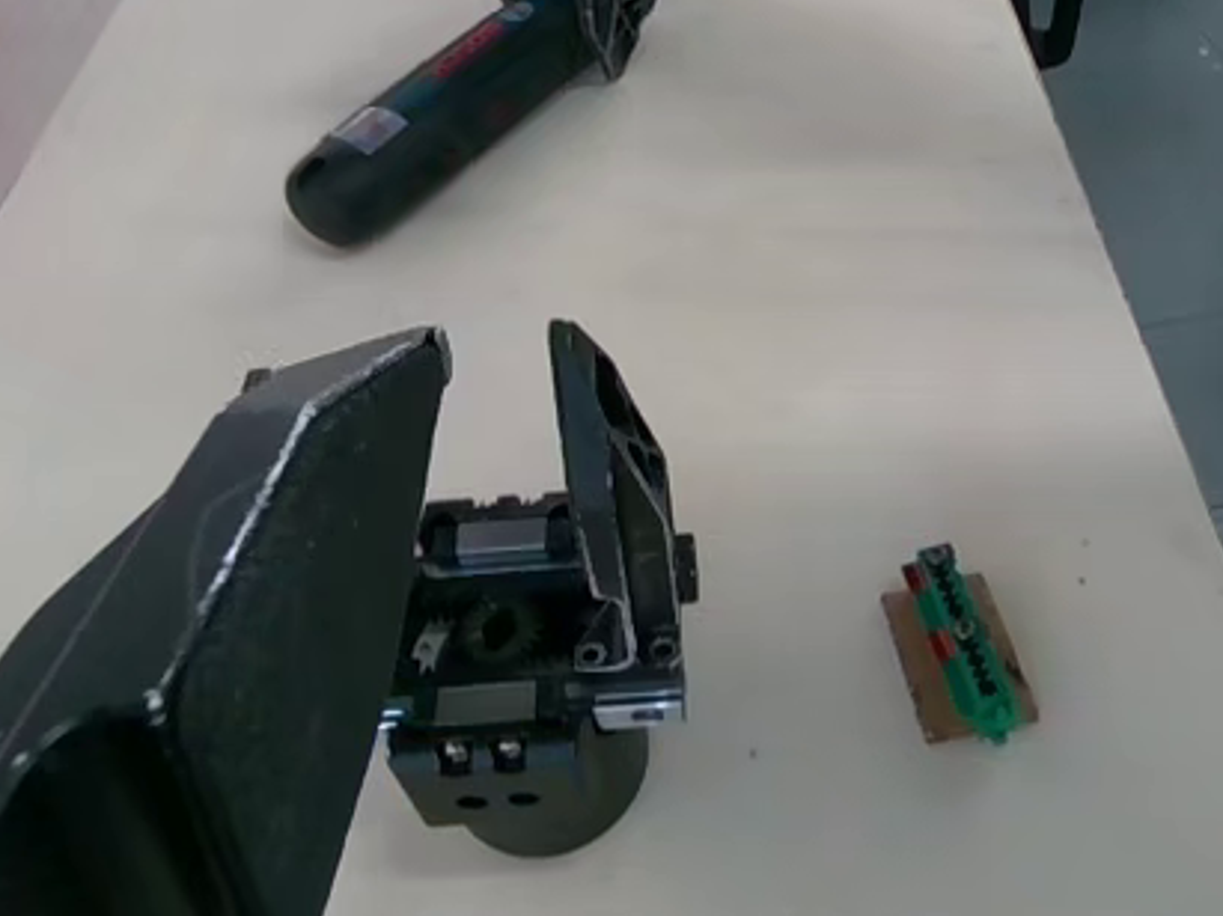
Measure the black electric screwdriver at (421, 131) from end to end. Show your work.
Physical span: about 12.9 cm
Endpoints: (302, 225), (579, 9)
Apparent span = sqrt((579 - 302)^2 + (225 - 9)^2) = 351 px
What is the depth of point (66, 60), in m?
0.479
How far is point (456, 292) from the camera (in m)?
0.381
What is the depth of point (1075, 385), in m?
0.347
